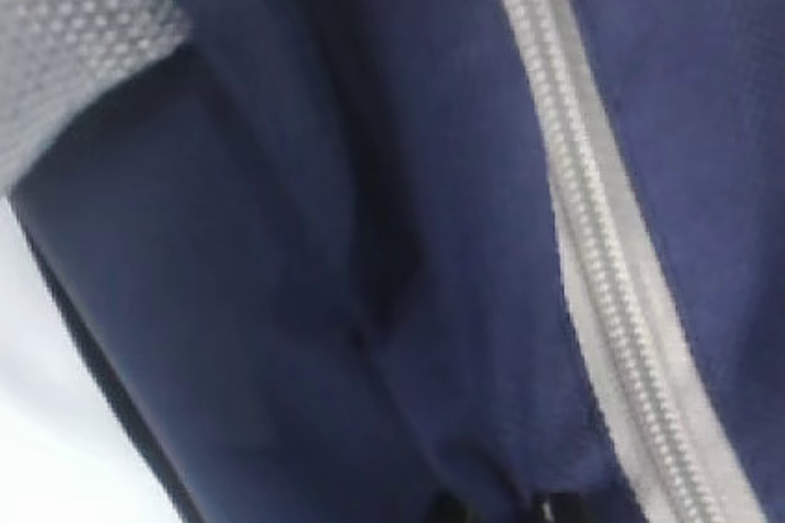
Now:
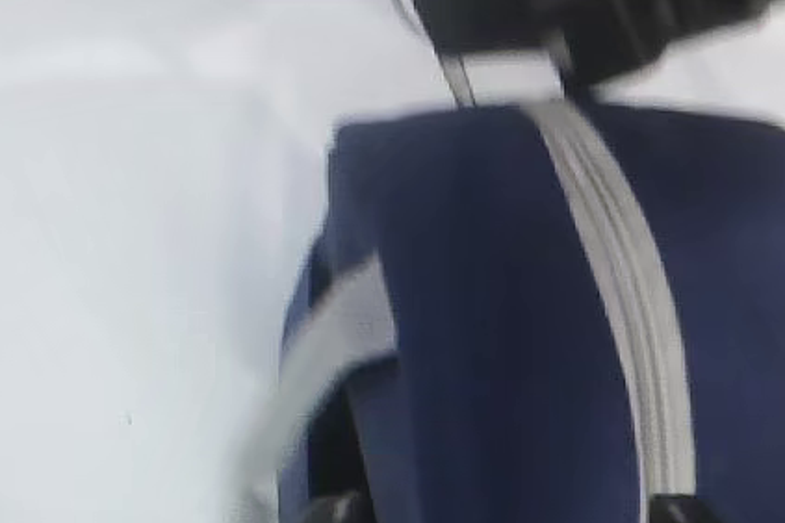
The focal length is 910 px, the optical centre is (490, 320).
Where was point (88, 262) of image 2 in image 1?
out of view
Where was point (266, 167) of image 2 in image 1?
out of view
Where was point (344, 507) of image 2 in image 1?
on the gripper
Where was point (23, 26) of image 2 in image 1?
out of view
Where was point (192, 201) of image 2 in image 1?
out of view
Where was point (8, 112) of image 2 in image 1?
out of view
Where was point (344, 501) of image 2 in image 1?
on the gripper
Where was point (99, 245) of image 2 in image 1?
out of view
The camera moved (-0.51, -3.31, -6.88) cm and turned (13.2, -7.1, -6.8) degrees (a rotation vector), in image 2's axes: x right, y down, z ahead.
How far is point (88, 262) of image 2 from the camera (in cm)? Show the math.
Match in image 1: out of view, so can't triangulate
Depth ≈ 34.7 cm
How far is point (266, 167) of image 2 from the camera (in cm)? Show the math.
Match in image 1: out of view, so can't triangulate
Depth ≈ 36.6 cm
